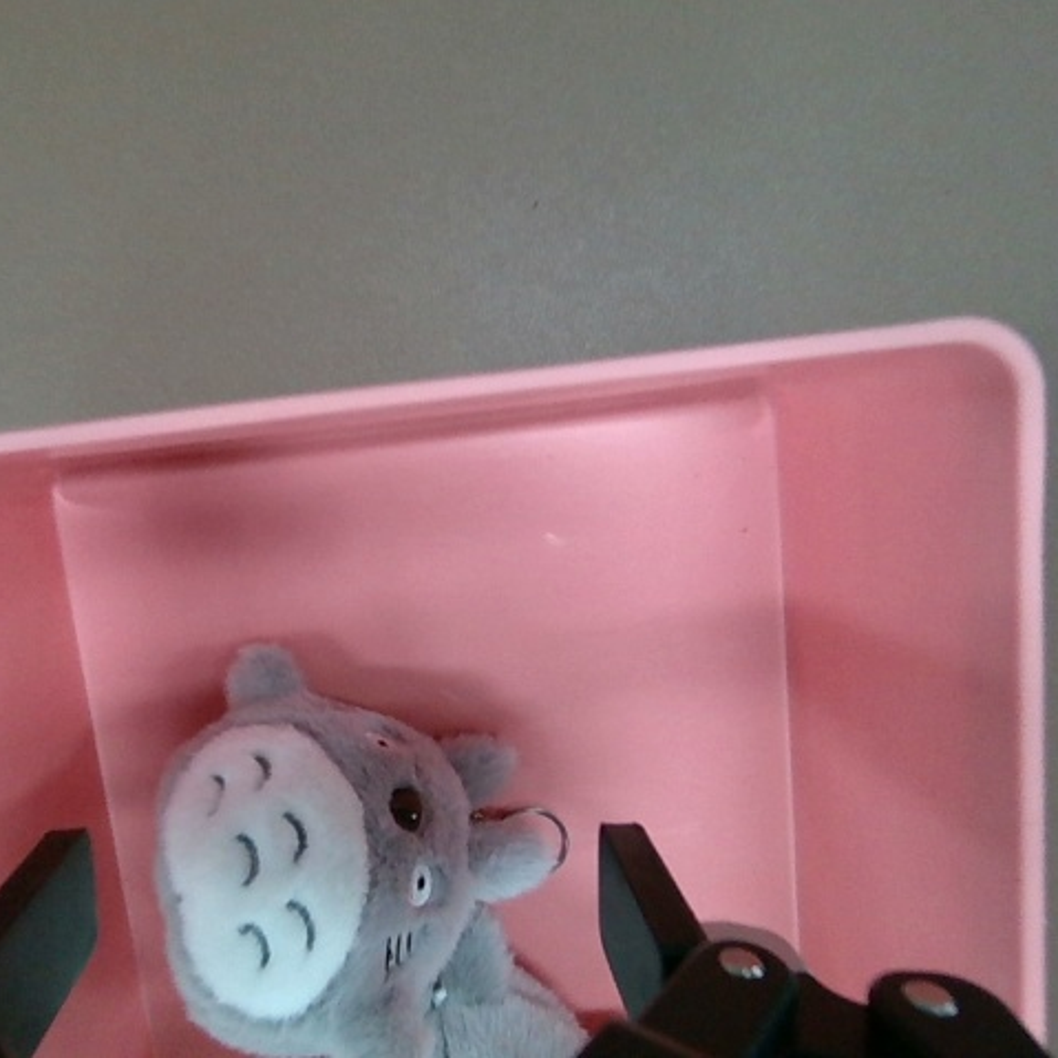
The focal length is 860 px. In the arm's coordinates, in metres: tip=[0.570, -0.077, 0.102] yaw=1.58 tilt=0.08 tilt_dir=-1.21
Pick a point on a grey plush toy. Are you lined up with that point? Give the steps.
Grey plush toy: pixel (321, 893)
Where the gripper would land: (379, 712)
Error right in the image ≈ -0.010 m
Error up in the image ≈ -0.030 m
Image right, in the arm's axes = (cos(yaw), sin(yaw)) = (cos(1.58), sin(1.58)) = (-0.009, 1.000)
Image up, in the arm's axes = (-sin(yaw), cos(yaw)) = (-1.000, -0.009)
Move = error right × image right + error up × image up = -0.010 × (-0.009, 1.000) + (-0.030) × (-1.000, -0.009) = (0.030, -0.010) m
Goal = tip + move = (0.570, -0.077) + (0.030, -0.010) = (0.600, -0.087) m
Length of the move = √(0.030² + (-0.010)²) = 0.032 m
Lined up (within 0.02 m)? 0.032 ≥ 0.02, so no
